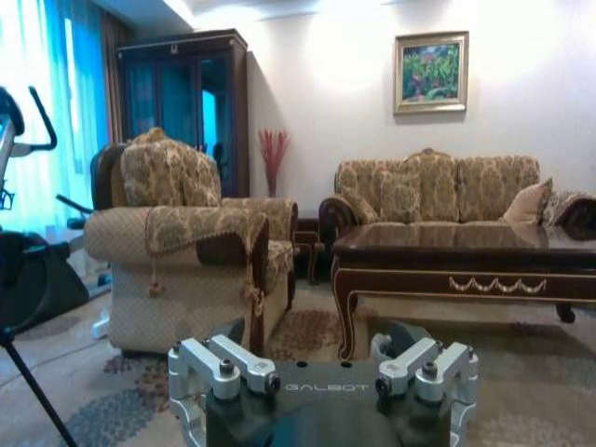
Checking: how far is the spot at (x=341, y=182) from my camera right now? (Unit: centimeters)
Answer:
~336.4 centimeters.
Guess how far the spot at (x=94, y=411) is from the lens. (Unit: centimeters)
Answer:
~136.1 centimeters.
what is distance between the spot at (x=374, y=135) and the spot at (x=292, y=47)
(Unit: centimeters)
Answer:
~128.2 centimeters.
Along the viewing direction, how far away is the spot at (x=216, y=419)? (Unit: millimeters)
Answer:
~122 millimeters.
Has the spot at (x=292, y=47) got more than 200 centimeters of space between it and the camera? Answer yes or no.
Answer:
Yes.
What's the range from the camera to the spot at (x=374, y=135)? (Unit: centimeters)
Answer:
~356.4 centimeters.
